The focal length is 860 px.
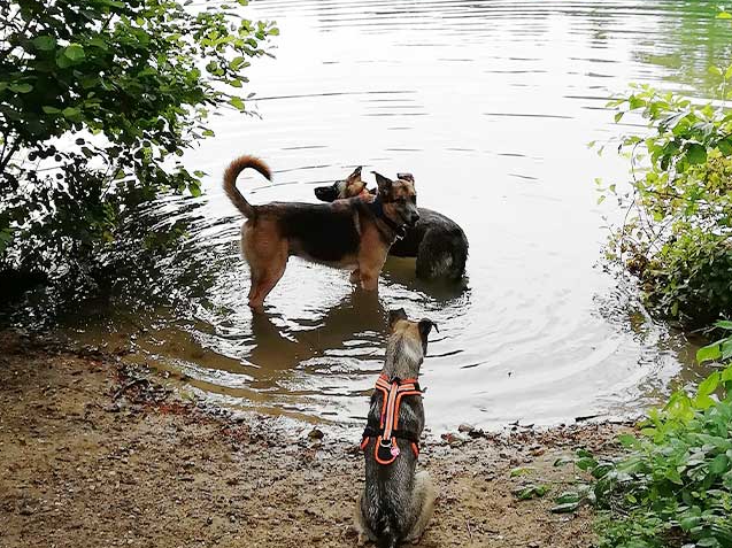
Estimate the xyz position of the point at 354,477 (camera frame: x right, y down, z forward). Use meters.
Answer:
(-0.07, 1.32, 5.66)

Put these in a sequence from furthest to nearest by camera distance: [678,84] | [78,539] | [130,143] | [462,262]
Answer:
[678,84] > [462,262] > [130,143] > [78,539]

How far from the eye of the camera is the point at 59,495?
207 inches

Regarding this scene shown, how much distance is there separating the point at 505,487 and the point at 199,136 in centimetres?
484

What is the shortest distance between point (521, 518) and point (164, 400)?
3145 millimetres

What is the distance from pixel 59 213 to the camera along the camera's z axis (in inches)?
297

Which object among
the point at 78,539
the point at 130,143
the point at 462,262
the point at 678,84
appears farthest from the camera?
the point at 678,84

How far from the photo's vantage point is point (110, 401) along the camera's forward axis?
658 centimetres

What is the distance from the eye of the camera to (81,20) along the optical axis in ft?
20.1

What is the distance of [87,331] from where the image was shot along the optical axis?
8002mm

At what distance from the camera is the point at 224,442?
612cm

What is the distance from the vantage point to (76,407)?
21.0ft

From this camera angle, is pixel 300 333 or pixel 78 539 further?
pixel 300 333

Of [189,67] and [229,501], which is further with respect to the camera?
[189,67]

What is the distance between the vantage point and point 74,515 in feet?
16.6

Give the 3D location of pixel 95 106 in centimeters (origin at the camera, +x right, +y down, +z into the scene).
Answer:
(-196, -122, 625)

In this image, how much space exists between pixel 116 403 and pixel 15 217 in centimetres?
184

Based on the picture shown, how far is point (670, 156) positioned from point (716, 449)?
2235mm

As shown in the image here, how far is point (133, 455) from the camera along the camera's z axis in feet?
19.1

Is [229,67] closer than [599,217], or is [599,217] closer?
[229,67]

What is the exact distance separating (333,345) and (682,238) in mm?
3251

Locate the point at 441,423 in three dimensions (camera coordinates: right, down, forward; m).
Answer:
(0.59, 1.15, 6.66)

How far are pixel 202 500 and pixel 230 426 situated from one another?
118 cm
